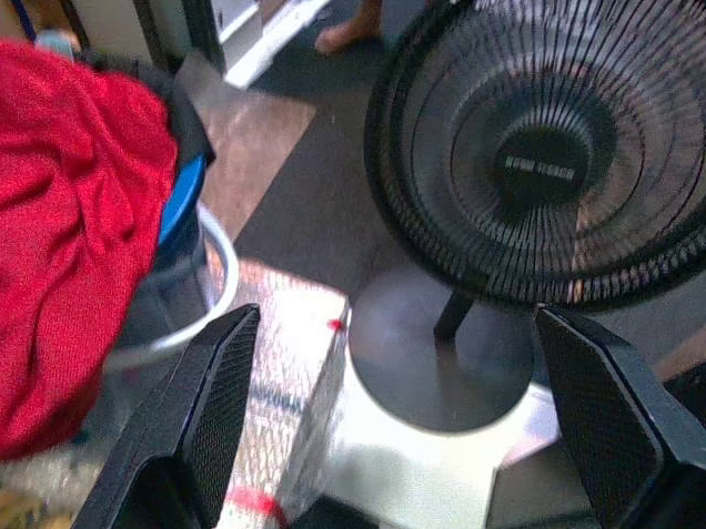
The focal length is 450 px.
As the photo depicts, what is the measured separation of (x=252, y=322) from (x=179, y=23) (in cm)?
115.2

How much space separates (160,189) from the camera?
0.32m

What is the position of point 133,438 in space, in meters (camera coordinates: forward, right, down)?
(0.070, -0.034, 0.027)

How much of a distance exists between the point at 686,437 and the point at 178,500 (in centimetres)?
7.9

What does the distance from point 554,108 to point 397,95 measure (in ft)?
0.44

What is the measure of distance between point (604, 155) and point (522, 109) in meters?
0.08

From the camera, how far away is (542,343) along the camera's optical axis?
111mm

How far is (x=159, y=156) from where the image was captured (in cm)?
33.0

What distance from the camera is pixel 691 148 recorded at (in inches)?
14.01

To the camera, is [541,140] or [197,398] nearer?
[197,398]

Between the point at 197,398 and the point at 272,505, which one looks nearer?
the point at 197,398

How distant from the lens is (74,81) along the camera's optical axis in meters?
0.34

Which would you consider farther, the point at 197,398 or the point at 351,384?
the point at 351,384

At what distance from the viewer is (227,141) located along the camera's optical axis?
0.97m

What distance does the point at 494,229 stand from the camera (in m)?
0.45

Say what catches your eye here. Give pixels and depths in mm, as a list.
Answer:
- laundry basket (192, 277): 373 mm

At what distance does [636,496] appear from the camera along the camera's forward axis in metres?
0.07

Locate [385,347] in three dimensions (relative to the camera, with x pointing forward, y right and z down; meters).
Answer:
(0.795, 0.058, 0.146)
